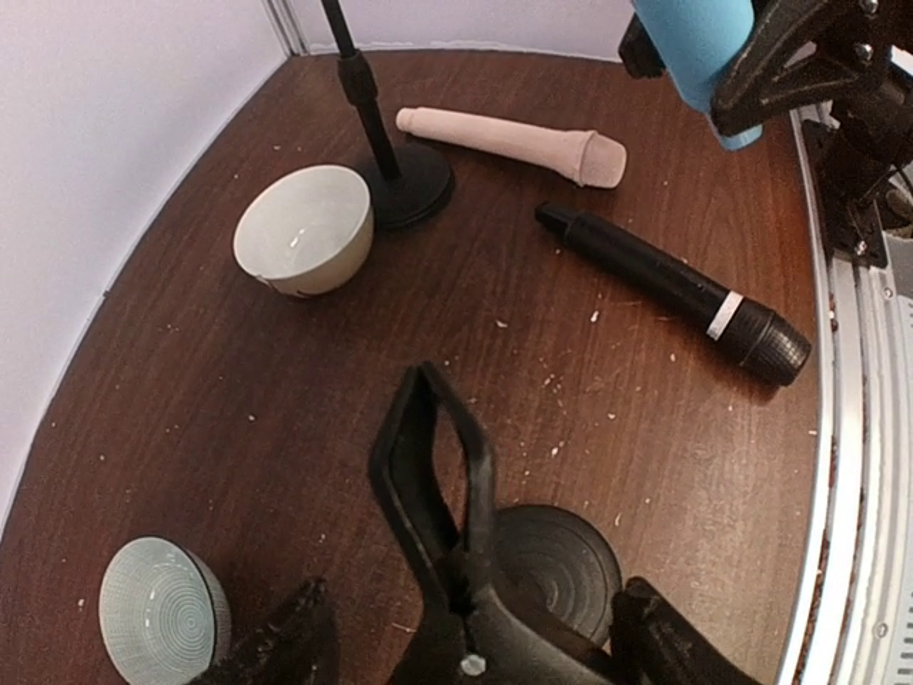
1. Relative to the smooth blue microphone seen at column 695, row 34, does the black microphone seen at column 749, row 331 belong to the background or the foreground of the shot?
the background
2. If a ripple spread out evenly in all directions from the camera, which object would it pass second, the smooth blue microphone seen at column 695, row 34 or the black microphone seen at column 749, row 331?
the black microphone
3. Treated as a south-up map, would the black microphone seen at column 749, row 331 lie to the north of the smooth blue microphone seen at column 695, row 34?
yes
